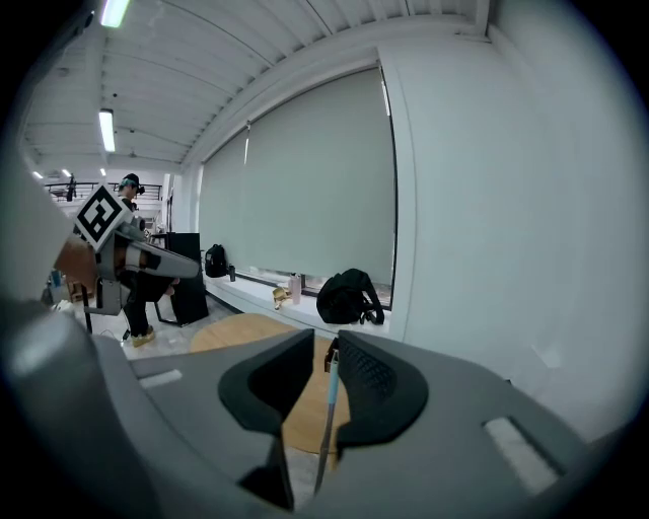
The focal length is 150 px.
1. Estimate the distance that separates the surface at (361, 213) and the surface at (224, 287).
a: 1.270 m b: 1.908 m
b
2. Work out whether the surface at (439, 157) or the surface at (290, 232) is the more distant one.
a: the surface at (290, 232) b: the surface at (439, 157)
a
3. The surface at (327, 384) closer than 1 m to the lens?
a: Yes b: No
a
